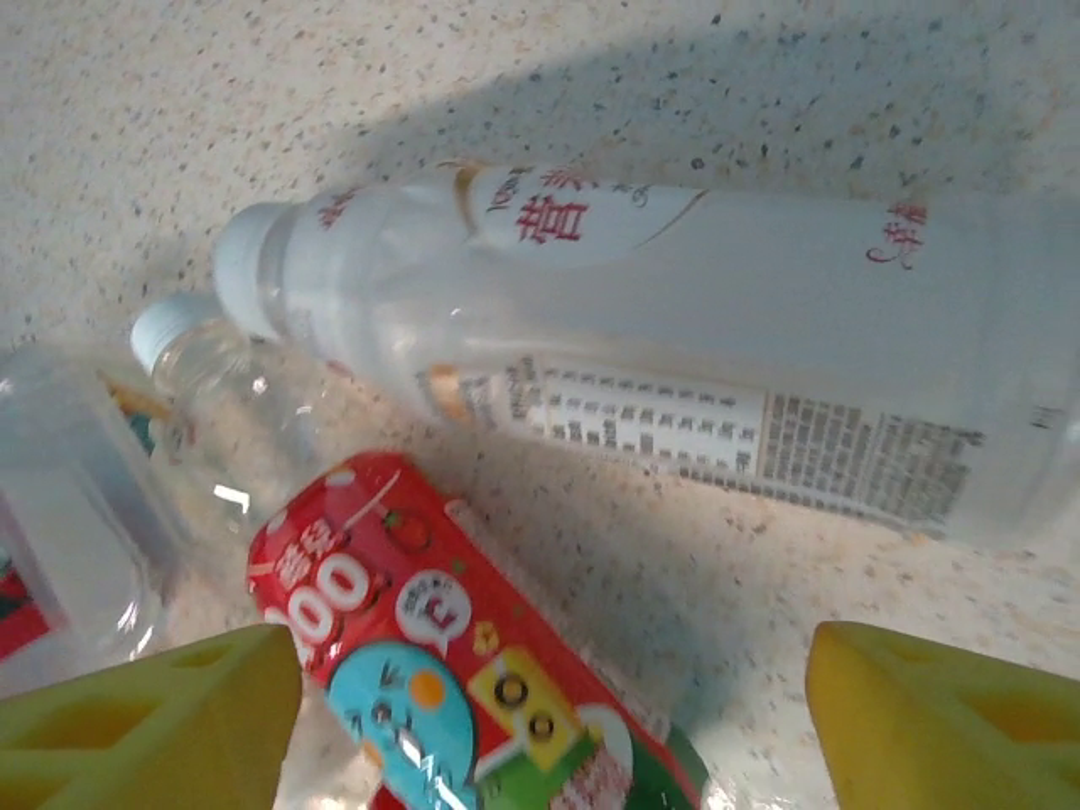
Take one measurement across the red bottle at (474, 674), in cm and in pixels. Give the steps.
Actual size: about 5.2 cm
Opposite edges: (378, 769), (539, 610)
Size in the image = sqrt((539 - 378)^2 + (769 - 610)^2) = 226 px
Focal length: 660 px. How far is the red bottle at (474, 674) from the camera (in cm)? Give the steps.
Distance = focal length * actual size / size in the image = 660 * 5.2 / 226 = 15.2 cm
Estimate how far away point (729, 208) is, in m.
0.12
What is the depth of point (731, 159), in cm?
18.1
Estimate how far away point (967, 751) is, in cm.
6.0
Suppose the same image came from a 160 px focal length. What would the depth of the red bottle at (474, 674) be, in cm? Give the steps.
Distance = focal length * actual size / size in the image = 160 * 5.2 / 226 = 3.7 cm
